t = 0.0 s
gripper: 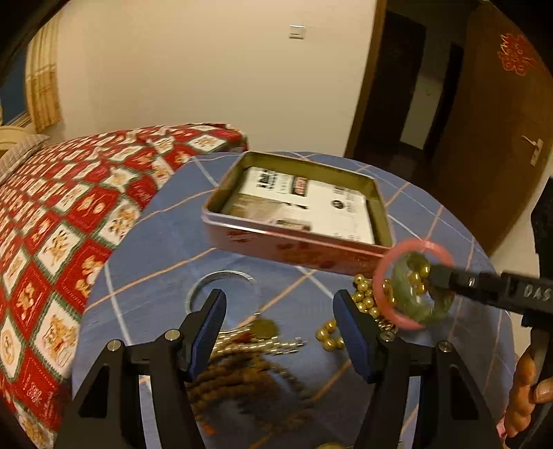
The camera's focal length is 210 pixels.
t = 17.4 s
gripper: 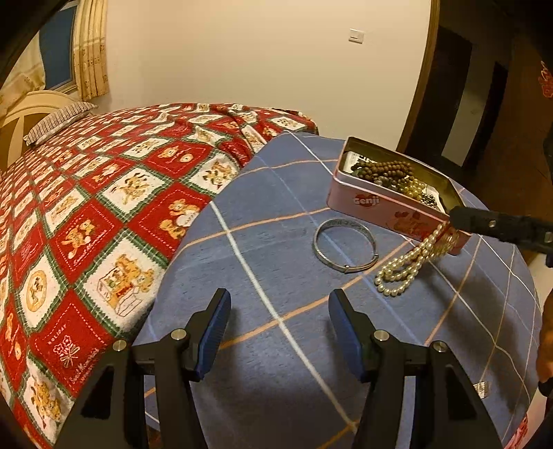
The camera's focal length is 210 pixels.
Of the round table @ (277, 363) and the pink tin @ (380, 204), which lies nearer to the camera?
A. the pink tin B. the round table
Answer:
B
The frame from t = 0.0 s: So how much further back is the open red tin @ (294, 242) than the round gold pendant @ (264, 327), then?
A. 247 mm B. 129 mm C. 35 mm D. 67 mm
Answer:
C
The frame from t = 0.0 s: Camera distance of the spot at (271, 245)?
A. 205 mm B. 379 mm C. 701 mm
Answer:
A
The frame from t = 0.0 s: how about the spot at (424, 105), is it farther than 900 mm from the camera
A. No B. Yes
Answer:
B
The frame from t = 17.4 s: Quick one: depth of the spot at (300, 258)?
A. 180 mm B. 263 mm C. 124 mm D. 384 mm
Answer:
A
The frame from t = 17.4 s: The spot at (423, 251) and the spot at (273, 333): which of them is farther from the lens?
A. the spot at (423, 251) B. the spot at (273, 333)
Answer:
A
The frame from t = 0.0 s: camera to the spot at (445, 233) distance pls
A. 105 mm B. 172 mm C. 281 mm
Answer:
C
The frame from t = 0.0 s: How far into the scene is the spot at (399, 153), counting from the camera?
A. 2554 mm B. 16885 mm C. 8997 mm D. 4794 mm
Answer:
A
